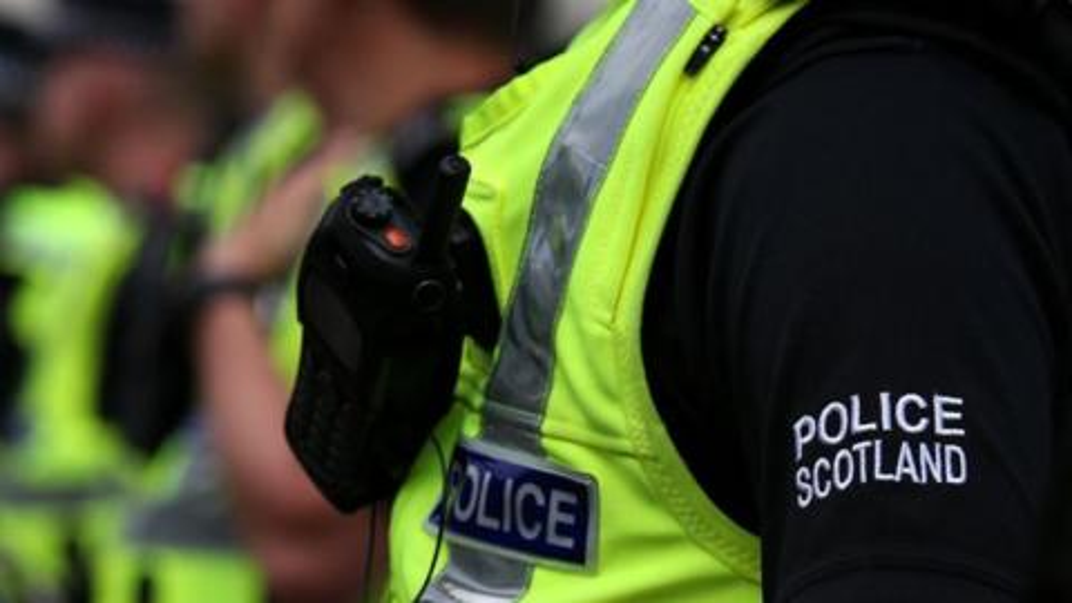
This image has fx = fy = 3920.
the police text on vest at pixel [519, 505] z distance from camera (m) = 1.87
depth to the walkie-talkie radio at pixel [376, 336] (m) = 1.90
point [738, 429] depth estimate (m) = 1.75
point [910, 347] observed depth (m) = 1.67
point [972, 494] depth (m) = 1.65
